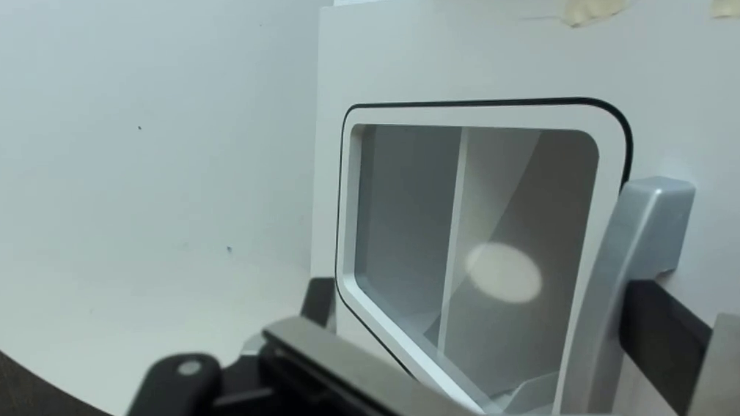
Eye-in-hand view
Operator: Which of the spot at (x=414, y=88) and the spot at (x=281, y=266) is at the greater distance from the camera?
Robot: The spot at (x=281, y=266) is the more distant one.
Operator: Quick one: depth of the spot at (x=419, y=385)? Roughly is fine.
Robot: Looks like 89 millimeters.
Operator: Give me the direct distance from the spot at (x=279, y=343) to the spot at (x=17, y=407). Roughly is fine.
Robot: About 1331 millimeters.
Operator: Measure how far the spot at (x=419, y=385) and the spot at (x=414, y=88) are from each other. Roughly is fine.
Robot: Straight line: 211 millimeters.
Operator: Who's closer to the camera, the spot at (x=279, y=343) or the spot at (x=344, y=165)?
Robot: That's the spot at (x=279, y=343).
